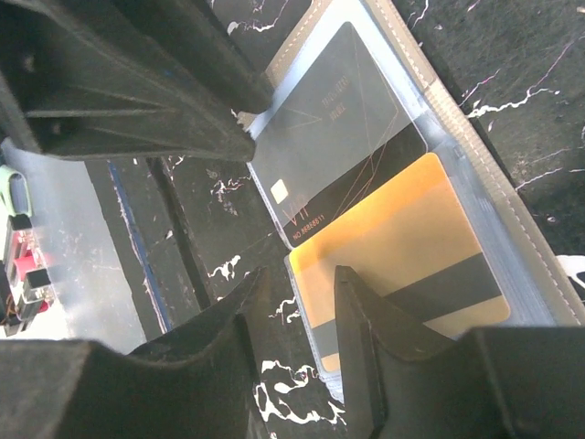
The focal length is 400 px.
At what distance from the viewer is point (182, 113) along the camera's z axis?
0.146 meters

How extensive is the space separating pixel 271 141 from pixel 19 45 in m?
0.097

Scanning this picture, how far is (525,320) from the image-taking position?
0.108 m

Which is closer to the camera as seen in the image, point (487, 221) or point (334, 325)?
point (487, 221)

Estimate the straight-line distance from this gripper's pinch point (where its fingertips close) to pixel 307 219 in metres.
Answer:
0.031

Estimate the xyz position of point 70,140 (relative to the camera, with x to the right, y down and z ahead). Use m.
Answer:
(-0.083, -0.030, 0.152)

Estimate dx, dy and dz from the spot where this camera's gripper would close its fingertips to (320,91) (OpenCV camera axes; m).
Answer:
(0.014, -0.070, 0.009)

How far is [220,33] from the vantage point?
15.7 centimetres

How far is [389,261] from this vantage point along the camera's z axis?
137 mm

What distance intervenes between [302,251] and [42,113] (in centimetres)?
10.8

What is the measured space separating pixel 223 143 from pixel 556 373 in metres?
0.143

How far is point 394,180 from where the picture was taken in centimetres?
13.5

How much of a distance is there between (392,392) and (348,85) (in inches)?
4.58

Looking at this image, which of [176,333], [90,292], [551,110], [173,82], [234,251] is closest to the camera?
[176,333]

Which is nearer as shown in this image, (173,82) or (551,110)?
(551,110)

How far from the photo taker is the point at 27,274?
2.258 ft

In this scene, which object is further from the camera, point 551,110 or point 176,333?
point 551,110

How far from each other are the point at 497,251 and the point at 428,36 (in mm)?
74

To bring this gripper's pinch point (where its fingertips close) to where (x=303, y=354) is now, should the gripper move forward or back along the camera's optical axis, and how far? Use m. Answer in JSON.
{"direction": "forward", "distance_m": 0.062}

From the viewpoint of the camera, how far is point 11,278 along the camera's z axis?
856mm

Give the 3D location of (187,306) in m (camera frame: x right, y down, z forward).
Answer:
(-0.081, 0.067, 0.308)

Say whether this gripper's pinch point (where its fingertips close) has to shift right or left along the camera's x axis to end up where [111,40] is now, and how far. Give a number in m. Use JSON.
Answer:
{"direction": "left", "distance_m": 0.049}

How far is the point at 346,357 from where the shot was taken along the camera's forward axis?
0.126 metres

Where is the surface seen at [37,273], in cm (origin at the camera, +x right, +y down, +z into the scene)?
(-44.2, 9.3, 69.6)

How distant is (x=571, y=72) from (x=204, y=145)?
0.409 feet

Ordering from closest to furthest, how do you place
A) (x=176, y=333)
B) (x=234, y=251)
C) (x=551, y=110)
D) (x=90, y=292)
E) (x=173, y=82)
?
(x=176, y=333), (x=551, y=110), (x=173, y=82), (x=234, y=251), (x=90, y=292)

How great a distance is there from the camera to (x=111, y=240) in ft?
1.308
